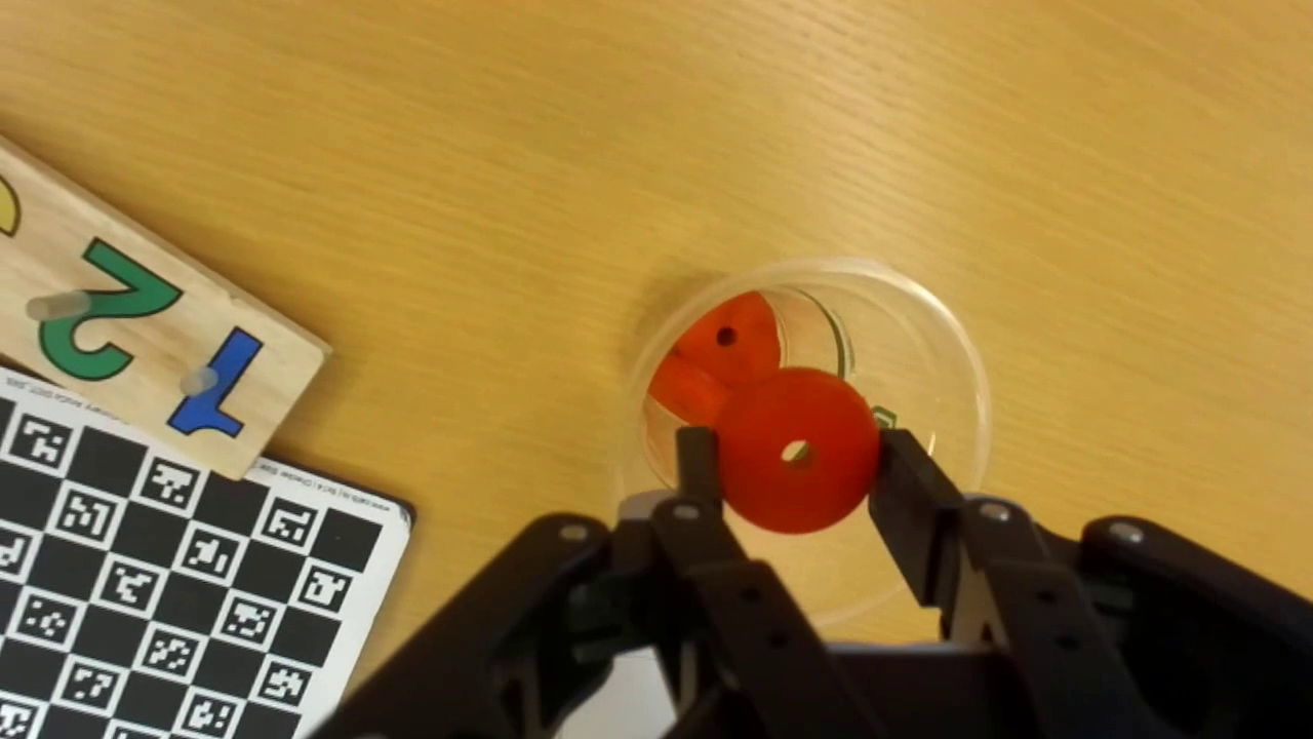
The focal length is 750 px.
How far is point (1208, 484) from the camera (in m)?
0.328
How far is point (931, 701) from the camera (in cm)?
8.7
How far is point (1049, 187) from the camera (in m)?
0.281
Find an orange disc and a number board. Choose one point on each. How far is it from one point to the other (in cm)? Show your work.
Orange disc: at (795, 491), depth ≈ 16.1 cm
Number board: at (166, 324), depth ≈ 23.4 cm
Offset across the image ≈ 18.7 cm
Depth offset = 23.4 - 16.1 = 7.3 cm
Total distance = sqrt(offset across the image^2 + depth offset^2) = sqrt(18.7^2 + 7.3^2) = 20.1 cm
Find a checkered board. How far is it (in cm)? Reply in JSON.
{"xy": [193, 583], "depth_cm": 26.3}
